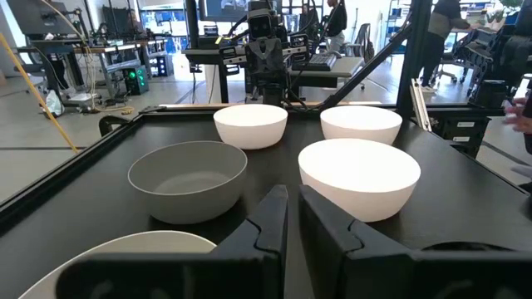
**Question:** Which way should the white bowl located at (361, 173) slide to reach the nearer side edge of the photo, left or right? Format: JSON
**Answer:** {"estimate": "right"}

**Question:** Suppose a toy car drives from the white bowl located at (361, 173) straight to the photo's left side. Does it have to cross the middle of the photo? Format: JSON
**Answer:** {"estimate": "yes"}

